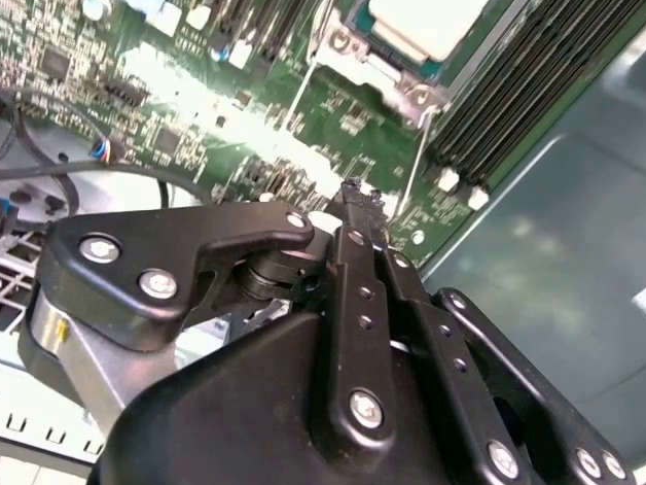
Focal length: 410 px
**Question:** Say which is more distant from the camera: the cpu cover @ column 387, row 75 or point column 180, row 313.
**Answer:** cpu cover @ column 387, row 75

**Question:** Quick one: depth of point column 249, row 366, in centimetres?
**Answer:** 6.8

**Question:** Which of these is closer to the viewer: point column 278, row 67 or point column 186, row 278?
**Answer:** point column 186, row 278

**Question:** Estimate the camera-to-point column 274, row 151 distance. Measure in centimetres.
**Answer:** 21.2

